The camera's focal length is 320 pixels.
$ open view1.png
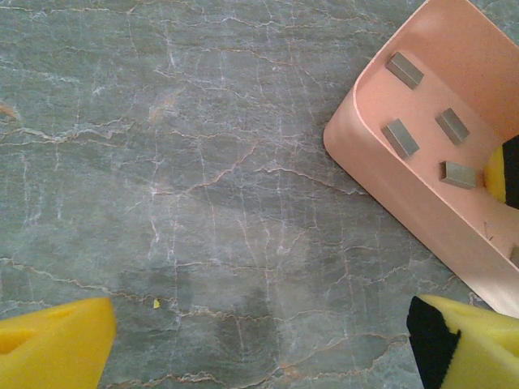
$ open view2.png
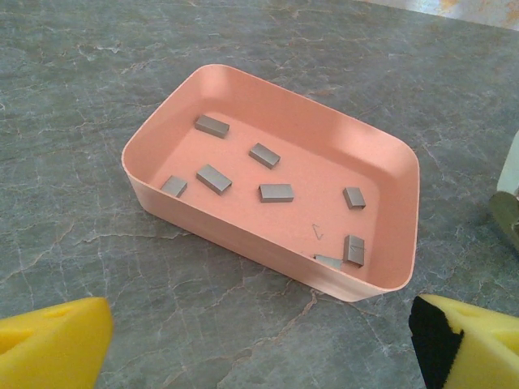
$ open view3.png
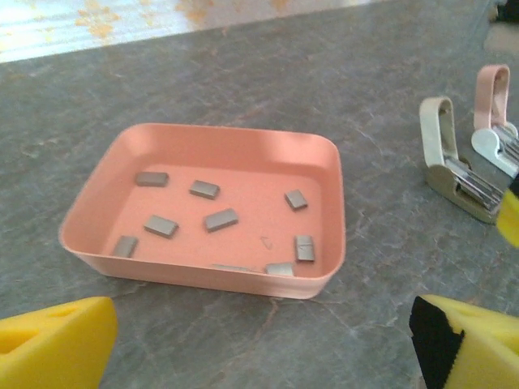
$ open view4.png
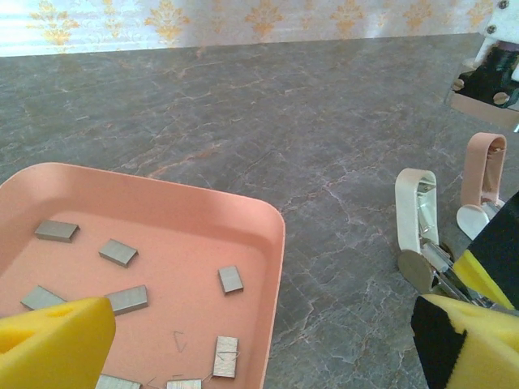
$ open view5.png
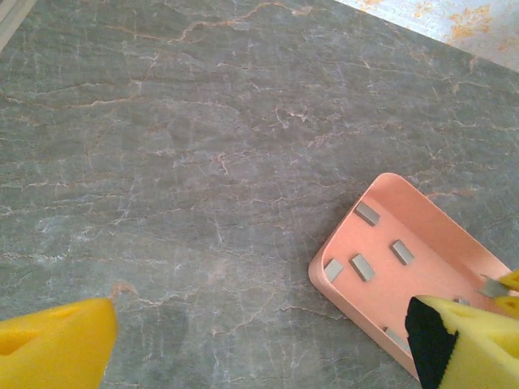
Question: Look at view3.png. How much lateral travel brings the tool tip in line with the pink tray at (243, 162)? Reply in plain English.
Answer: Around 1.5 centimetres left.

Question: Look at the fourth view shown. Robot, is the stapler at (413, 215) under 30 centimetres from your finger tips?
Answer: yes

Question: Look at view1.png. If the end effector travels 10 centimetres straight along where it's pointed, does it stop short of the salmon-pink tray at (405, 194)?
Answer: no

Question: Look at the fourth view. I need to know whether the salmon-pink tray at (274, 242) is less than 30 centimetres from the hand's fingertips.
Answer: yes

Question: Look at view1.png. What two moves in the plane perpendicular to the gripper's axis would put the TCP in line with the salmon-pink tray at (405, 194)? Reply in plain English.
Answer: 7.4 centimetres right and 0.2 centimetres up, then it's aligned.

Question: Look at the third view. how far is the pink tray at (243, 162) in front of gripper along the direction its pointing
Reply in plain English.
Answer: 20.3 centimetres more.

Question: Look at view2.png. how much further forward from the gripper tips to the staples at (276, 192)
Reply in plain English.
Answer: Roughly 14.4 centimetres ahead of the tips.

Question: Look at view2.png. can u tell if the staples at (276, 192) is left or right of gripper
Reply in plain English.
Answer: Easy: right.

